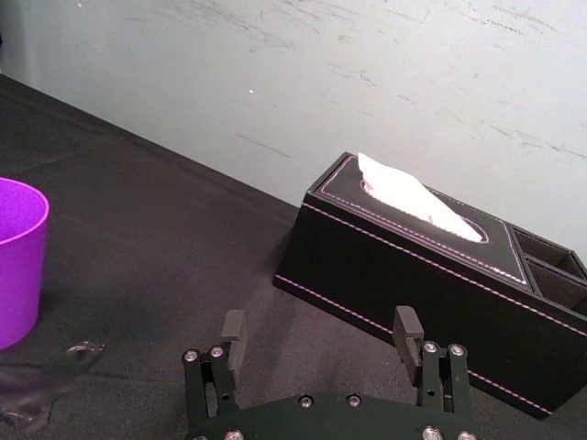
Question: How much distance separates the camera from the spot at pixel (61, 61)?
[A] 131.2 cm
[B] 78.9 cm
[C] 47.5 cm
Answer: [B] 78.9 cm

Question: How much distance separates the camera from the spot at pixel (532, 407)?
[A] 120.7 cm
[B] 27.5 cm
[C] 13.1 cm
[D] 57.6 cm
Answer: [B] 27.5 cm

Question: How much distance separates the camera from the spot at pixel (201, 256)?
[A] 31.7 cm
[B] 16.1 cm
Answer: [A] 31.7 cm

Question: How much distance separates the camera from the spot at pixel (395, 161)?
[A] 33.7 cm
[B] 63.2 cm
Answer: [B] 63.2 cm

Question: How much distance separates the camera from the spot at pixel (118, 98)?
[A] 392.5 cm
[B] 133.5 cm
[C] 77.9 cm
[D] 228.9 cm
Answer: [C] 77.9 cm

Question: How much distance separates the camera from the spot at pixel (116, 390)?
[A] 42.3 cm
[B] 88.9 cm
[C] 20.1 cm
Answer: [C] 20.1 cm

